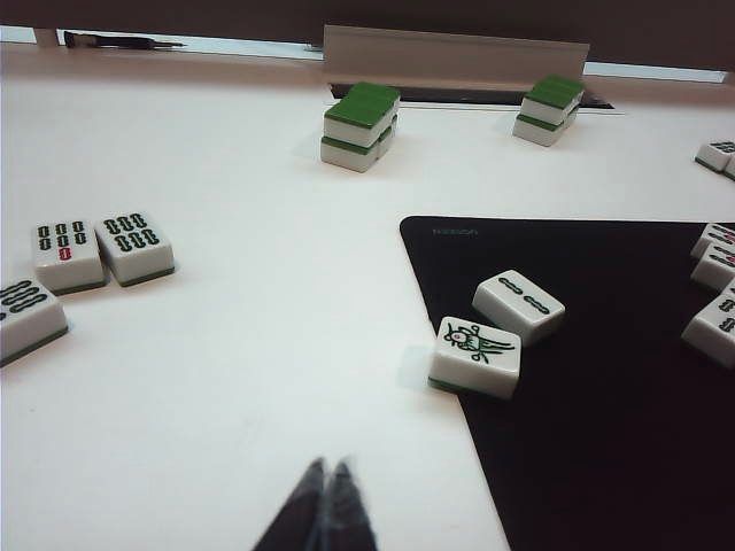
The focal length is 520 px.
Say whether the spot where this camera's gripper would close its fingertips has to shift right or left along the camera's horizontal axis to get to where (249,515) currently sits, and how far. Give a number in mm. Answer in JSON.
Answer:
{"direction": "left", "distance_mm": 42}

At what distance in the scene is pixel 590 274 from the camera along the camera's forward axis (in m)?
0.38

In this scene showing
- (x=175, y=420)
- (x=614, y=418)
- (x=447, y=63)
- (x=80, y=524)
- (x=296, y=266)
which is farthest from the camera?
(x=447, y=63)

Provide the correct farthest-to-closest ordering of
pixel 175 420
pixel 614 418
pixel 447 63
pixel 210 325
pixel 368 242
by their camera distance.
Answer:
pixel 447 63 → pixel 368 242 → pixel 210 325 → pixel 614 418 → pixel 175 420

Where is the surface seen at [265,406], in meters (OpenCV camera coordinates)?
(-0.054, 0.063, 0.254)

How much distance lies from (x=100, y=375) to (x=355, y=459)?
0.433ft

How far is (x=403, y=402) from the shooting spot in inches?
10.45

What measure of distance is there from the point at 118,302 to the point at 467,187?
0.30 m

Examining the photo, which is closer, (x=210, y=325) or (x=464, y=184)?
(x=210, y=325)

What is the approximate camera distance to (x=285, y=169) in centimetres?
45.5

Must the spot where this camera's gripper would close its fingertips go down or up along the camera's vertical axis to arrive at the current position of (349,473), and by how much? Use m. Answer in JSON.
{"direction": "down", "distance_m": 0.049}

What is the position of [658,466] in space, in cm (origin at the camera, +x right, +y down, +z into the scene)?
(13.4, 9.1, 25.0)

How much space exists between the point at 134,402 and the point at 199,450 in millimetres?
43

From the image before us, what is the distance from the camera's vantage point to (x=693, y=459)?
0.26m

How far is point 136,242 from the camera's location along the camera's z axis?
30.9 centimetres

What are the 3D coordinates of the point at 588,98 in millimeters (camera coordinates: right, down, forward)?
(290, -246, 720)

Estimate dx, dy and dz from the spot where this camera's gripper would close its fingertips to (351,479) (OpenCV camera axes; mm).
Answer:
(-2, 51, 133)

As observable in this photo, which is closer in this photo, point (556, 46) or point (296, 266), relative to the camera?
point (296, 266)

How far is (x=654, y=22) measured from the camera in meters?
0.75

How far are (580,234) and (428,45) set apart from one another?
1.230ft

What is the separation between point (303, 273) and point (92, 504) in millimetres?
175

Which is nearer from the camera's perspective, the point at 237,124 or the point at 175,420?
the point at 175,420

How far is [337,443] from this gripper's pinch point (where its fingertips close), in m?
0.15

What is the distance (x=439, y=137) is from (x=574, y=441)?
0.38 meters

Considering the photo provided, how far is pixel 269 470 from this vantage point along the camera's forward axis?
22.7 cm

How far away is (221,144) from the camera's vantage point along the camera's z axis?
477 millimetres

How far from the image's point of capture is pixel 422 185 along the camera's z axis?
0.46 m
